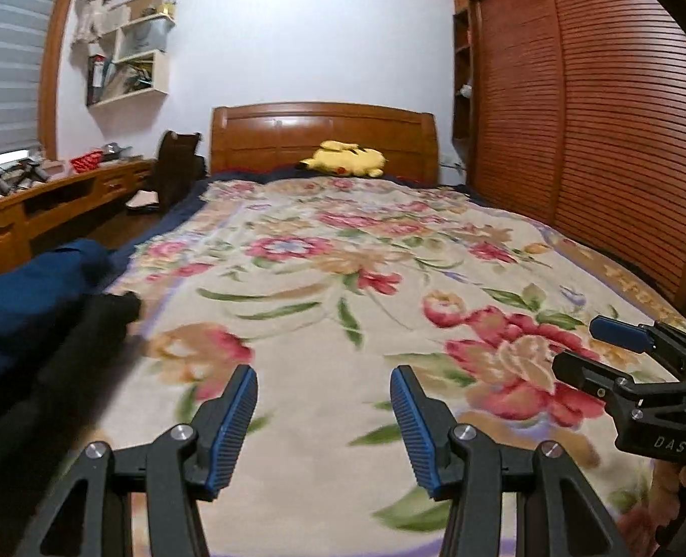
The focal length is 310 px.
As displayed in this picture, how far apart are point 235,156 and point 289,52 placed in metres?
0.81

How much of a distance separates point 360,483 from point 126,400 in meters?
0.26

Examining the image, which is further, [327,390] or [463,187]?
[463,187]

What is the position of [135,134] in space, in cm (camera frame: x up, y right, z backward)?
(102.8, -142.0, -161.7)

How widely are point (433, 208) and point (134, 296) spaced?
3.912 feet

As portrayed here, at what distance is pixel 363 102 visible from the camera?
1823 mm

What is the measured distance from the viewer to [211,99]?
1643 mm

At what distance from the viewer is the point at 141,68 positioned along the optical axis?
1.28 m

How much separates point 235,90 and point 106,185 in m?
1.02

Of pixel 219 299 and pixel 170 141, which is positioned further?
pixel 170 141

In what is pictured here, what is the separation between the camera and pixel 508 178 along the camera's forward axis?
136.9cm

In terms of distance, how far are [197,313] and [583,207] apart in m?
1.28

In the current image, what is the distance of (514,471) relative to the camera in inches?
2.45

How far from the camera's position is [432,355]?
37.9cm

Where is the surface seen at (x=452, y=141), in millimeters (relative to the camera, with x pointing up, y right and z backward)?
(1007, 809, -2002)

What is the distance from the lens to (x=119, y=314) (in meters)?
0.29

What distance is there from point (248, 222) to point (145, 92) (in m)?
1.42

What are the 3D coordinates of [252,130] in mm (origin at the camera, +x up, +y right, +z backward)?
(931, -547, -1708)

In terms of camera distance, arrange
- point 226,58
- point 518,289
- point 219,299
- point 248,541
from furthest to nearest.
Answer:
point 226,58 > point 518,289 > point 219,299 > point 248,541

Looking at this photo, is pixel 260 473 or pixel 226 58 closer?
pixel 260 473

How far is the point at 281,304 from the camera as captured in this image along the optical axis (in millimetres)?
479

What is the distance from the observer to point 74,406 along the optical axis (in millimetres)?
202

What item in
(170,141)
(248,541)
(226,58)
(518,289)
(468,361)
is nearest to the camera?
(248,541)
